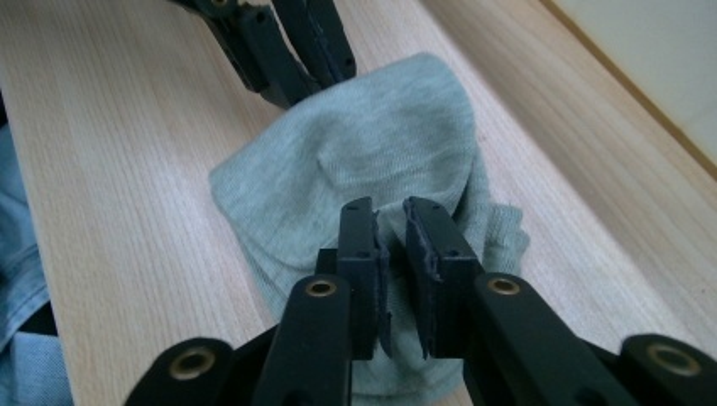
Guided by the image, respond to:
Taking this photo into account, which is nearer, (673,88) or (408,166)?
(408,166)

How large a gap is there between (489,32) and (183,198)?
5.39 inches

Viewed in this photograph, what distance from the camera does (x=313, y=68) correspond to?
12.2 cm

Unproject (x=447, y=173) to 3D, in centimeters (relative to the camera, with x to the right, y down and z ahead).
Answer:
(2.2, -0.7, 9.1)

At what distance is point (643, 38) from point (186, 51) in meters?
0.172

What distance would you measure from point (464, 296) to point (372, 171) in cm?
3.9

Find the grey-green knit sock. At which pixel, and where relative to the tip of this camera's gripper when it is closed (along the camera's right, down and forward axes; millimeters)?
(364, 161), offset (-7, -17, -21)

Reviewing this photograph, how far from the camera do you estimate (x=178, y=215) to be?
13.1 centimetres

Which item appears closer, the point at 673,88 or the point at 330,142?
the point at 330,142

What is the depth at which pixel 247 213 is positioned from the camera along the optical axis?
9.3 cm

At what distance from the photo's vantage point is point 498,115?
0.452ft

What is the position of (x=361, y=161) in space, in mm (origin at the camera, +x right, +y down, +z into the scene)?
(1, -10, 92)

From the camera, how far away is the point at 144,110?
14.6cm

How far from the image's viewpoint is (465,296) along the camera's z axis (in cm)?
6.5

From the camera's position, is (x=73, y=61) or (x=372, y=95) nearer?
(x=372, y=95)

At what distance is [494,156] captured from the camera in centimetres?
13.2

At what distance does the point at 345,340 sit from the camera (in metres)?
0.052

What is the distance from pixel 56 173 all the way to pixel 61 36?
0.224ft
